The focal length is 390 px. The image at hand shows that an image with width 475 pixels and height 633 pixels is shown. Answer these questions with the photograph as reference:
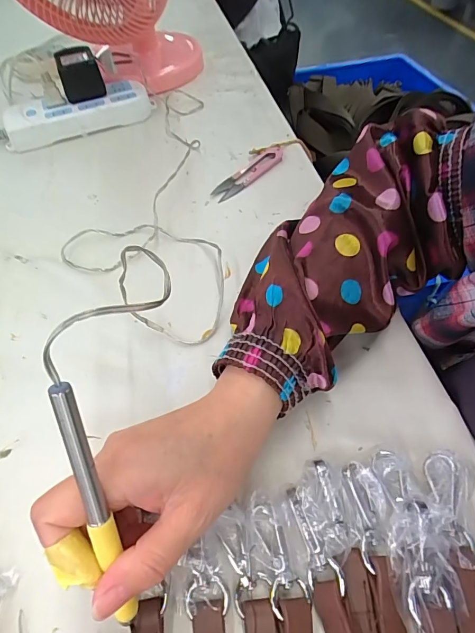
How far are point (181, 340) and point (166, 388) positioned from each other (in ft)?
0.135

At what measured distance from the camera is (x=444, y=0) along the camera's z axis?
2.059 m

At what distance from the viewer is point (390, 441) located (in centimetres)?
24.8

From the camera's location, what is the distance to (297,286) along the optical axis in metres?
0.240

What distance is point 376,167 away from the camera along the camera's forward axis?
0.269m

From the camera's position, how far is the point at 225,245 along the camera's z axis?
36.9cm

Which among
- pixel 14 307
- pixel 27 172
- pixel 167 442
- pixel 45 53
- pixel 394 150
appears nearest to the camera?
pixel 167 442

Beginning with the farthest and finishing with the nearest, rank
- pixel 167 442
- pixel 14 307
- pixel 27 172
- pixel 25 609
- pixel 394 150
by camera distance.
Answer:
pixel 27 172 > pixel 14 307 > pixel 394 150 > pixel 25 609 > pixel 167 442

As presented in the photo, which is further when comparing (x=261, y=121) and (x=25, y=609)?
(x=261, y=121)

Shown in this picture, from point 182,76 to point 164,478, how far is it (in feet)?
1.964

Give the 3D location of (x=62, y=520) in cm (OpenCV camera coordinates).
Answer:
(-7.6, 8.9, 16.7)

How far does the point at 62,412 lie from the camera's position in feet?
0.504

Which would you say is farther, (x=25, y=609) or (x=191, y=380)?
(x=191, y=380)

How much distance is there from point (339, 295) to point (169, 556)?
0.589 ft

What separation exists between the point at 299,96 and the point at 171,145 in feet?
1.846

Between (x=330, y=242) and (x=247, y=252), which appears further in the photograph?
(x=247, y=252)

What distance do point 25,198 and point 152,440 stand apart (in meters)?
0.368

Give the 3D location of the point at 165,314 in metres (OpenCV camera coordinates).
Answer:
(-0.060, -0.002, 0.322)

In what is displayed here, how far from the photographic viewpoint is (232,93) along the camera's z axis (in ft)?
1.815

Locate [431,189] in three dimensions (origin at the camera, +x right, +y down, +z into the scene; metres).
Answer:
(0.125, -0.082, 0.249)

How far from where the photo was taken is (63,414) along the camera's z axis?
15.4 centimetres

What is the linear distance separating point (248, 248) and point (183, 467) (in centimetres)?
23.1

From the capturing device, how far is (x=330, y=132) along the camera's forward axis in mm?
793
